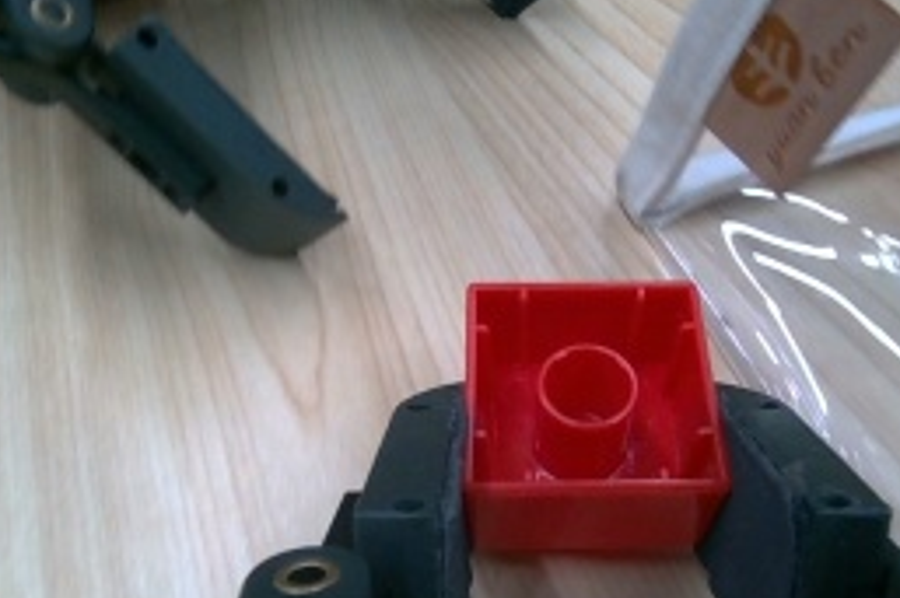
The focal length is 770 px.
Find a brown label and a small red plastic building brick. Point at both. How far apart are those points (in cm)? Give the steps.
Brown label: pixel (828, 33), depth ~ 9.9 cm
Small red plastic building brick: pixel (597, 463), depth ~ 8.7 cm
Difference across the image ~ 6.3 cm
Depth difference = 9.9 - 8.7 = 1.2 cm
Straight-line distance = sqrt(difference across the image**2 + depth difference**2) = sqrt(6.3**2 + 1.2**2) = 6.4 cm
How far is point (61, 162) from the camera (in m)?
0.155
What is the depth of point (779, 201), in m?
0.149
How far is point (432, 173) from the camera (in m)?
0.156
